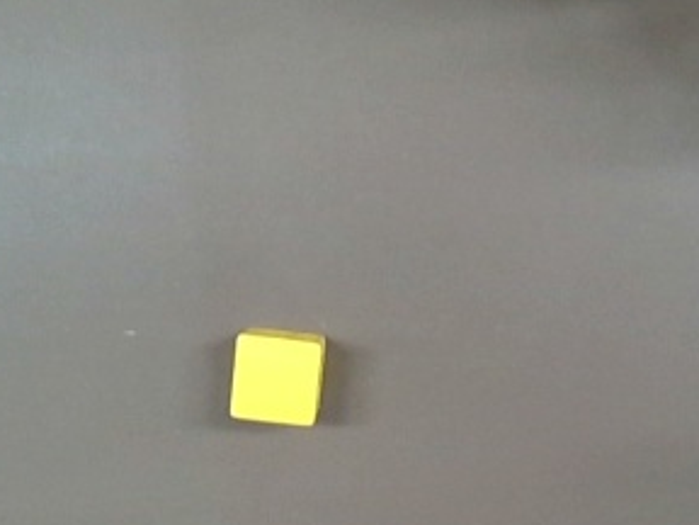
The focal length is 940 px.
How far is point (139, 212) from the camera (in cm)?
58.2
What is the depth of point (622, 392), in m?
0.60
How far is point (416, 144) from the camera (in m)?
0.58
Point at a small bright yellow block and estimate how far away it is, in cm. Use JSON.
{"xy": [280, 365], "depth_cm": 54.3}
